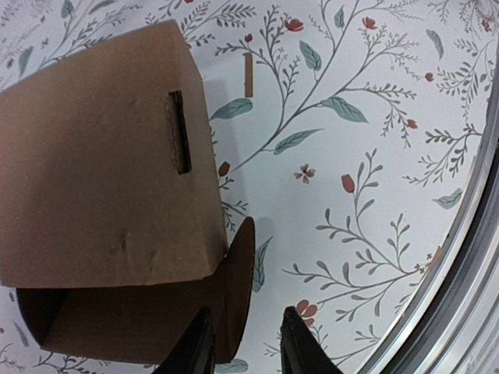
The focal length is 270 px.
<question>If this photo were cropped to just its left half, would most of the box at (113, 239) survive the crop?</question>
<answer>yes</answer>
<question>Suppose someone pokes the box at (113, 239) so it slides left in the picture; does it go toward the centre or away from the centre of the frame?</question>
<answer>away from the centre</answer>
